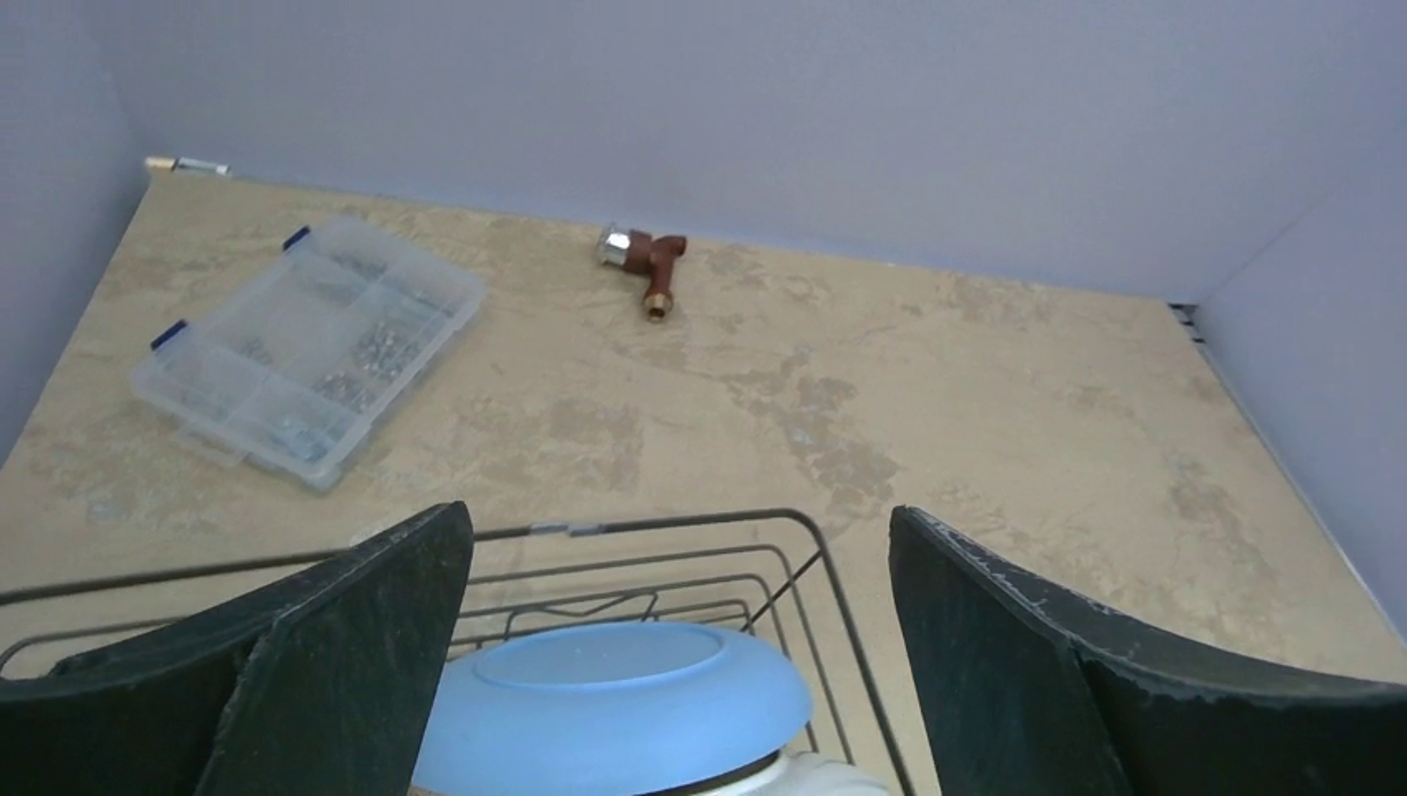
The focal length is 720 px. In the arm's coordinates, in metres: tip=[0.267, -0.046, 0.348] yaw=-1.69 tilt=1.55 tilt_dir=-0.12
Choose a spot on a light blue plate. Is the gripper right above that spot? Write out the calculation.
Light blue plate: at (618, 708)
Where the gripper would land: (580, 732)
Error right in the picture ≈ 0.013 m
Error up in the picture ≈ 0.011 m
Picture right, in the arm's axes = (cos(yaw), sin(yaw)) = (cos(-1.69), sin(-1.69)) = (-0.119, -0.993)
Picture up, in the arm's axes = (-sin(yaw), cos(yaw)) = (0.993, -0.119)
Move = error right · picture right + error up · picture up = 0.013 · (-0.119, -0.993) + 0.011 · (0.993, -0.119) = (0.009, -0.014) m
Goal = tip + move = (0.267, -0.046) + (0.009, -0.014) = (0.276, -0.060) m
Distance to move = √(0.009² + (-0.014)²) = 0.017 m
Lined up (within 0.02 m)? 0.017 < 0.02, so yes
